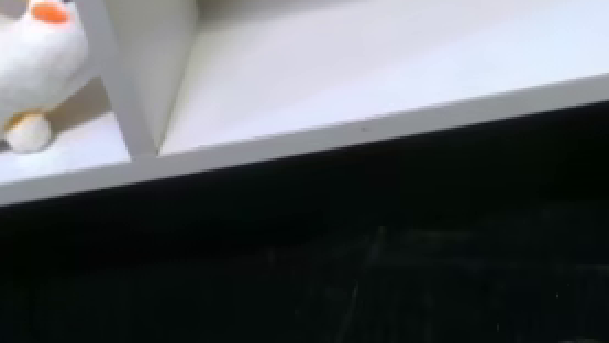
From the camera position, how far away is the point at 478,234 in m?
0.372

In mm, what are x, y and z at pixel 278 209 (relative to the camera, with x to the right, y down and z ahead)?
(-16, 22, 420)

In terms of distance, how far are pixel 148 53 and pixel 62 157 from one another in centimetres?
6.4

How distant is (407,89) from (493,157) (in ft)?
0.390

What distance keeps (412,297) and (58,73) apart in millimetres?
196

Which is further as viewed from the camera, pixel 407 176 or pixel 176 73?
pixel 407 176

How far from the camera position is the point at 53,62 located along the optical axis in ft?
1.069

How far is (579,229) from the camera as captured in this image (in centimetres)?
36.2

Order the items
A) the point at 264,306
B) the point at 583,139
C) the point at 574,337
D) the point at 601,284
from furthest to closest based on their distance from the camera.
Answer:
the point at 583,139 → the point at 264,306 → the point at 601,284 → the point at 574,337

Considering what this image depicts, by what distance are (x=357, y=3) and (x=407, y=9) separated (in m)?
0.035

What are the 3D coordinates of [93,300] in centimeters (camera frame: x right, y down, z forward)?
(-11.4, 6.9, 38.4)

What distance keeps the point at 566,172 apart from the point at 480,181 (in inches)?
1.70

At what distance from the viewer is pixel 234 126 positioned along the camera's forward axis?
0.324m

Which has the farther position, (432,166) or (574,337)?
(432,166)

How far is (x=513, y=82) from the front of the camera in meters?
0.307

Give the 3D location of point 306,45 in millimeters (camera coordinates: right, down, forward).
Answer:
(0, -68, 385)

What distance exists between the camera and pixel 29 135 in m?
0.337

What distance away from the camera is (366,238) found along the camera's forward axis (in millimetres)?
384

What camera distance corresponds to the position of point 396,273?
0.360 m

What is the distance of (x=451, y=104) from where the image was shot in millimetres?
305

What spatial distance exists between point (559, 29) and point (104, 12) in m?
0.205

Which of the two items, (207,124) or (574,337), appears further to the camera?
(207,124)

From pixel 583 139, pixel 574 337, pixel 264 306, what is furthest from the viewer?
pixel 583 139
